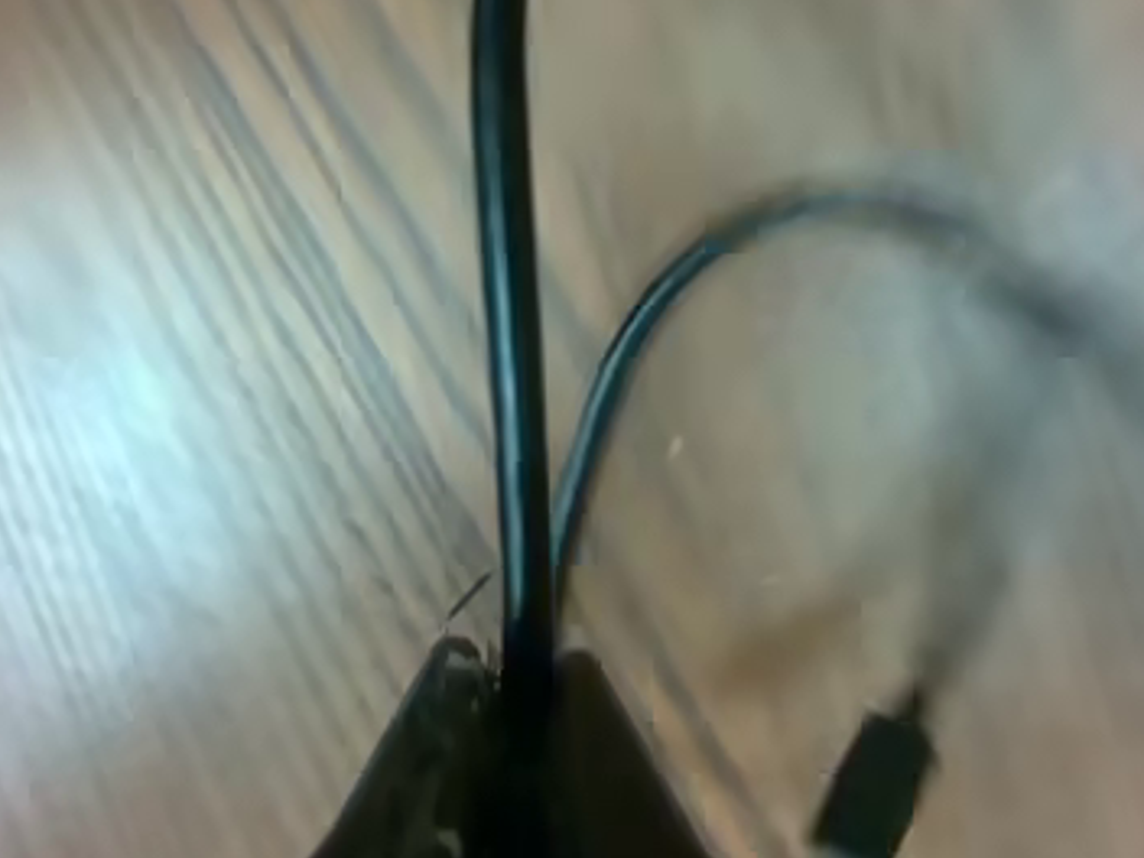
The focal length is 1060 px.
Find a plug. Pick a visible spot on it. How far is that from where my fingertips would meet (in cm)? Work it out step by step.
Where the fingertips would meet: pixel (537, 700), depth ≈ 9.5 cm
Plug: pixel (875, 781), depth ≈ 19.9 cm
Forward = object depth - fingertip depth = 19.9 - 9.5 = 10.4 cm
Right of the fingertips ≈ 6.4 cm
Down from the fingertips ≈ 5.4 cm
Straight-line distance = √(forward² + right² + down²) = √(10.4² + 6.4² + 5.4²) = 13.4 cm
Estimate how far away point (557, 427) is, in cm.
20.1
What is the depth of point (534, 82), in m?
0.196
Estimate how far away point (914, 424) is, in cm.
19.1
